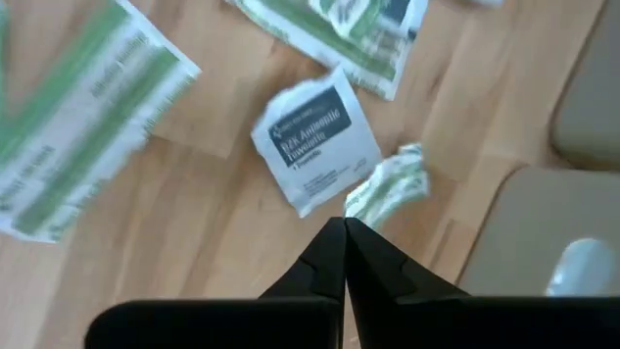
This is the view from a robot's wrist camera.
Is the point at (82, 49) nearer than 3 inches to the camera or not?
Nope.

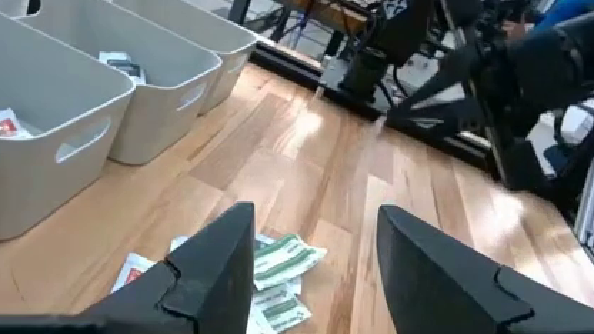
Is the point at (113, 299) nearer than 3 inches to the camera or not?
Yep.

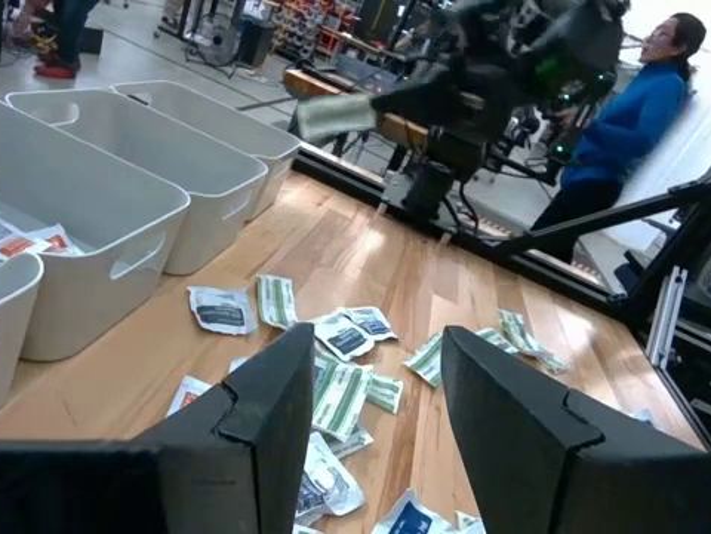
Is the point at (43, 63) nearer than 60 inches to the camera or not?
Nope.

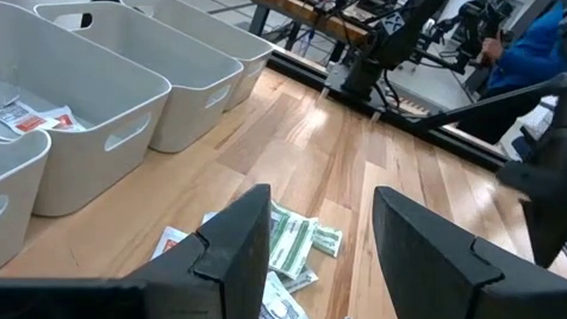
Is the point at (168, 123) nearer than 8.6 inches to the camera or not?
Nope.

